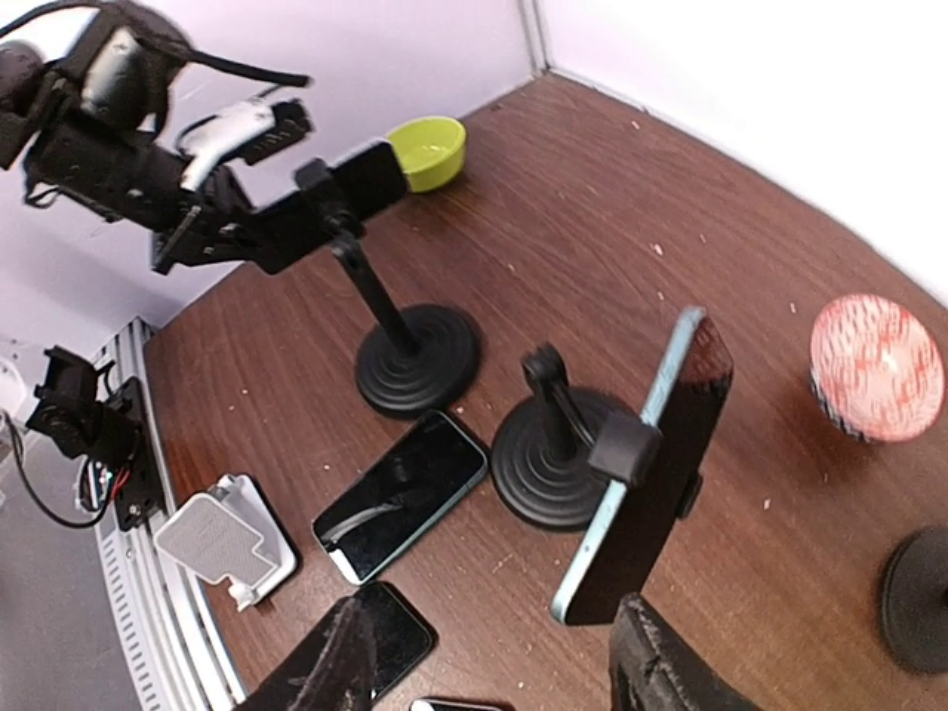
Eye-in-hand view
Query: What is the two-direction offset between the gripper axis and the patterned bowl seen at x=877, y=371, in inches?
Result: 12.5 inches right and 2.2 inches down
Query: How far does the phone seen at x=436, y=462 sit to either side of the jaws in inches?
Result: 1.5 inches left
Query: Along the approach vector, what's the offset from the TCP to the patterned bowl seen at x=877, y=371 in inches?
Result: 8.8 inches
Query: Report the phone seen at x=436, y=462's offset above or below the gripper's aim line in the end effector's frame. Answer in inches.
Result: 5.8 inches down
